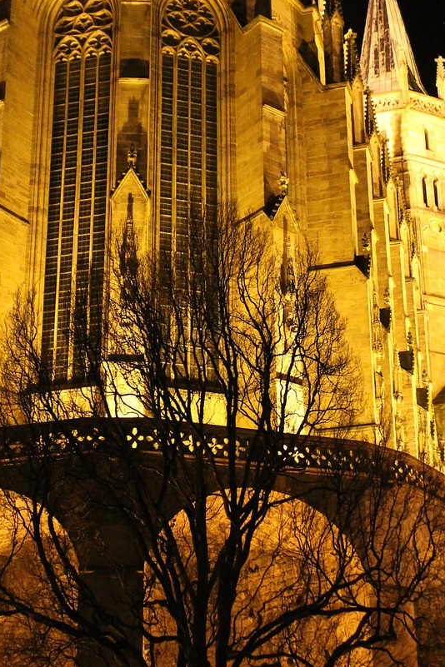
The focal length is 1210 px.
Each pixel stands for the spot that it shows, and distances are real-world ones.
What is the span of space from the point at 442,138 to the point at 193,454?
4001 cm

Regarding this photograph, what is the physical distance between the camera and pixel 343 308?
88.2 ft

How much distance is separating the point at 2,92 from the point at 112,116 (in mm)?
2505

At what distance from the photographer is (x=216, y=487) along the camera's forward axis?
66.1ft

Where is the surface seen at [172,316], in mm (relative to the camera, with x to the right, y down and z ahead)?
(-908, -319, 22174)

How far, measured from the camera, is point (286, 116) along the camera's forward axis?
2822 cm

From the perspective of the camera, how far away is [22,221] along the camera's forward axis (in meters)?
26.8

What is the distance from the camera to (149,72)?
27344 mm

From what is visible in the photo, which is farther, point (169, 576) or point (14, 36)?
point (14, 36)

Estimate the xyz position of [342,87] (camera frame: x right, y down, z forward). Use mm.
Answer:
(2934, -6049, 29912)

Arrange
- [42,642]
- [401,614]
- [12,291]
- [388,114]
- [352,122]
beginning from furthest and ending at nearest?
[388,114] > [352,122] > [12,291] > [401,614] > [42,642]

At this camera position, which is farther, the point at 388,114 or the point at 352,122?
the point at 388,114

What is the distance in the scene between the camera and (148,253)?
22.3m

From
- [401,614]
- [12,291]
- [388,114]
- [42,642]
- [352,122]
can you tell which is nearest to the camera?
[42,642]

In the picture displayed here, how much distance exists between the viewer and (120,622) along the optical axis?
15646mm

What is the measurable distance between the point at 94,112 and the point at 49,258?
147 inches

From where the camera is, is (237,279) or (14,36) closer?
(237,279)

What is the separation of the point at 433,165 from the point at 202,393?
130ft

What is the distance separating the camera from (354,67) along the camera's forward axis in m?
32.9

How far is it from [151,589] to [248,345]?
600cm

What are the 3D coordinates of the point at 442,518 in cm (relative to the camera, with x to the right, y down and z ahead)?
(398, 334, 2176)

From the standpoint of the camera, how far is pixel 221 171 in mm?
27752

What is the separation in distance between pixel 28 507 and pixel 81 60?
557 inches
